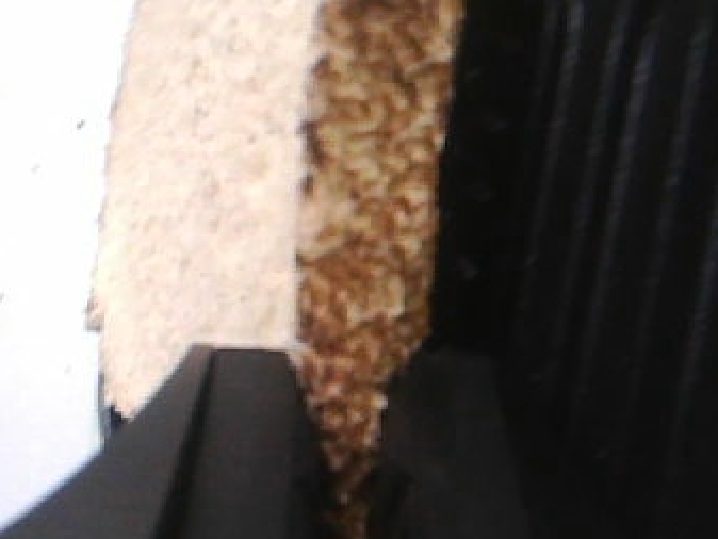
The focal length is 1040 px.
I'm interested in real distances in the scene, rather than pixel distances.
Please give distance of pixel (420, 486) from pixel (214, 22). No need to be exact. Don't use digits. four inches
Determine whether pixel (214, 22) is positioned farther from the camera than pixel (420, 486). yes
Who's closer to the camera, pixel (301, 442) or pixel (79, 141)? pixel (301, 442)
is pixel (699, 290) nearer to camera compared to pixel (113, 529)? no
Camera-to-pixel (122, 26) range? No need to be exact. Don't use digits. sixteen inches
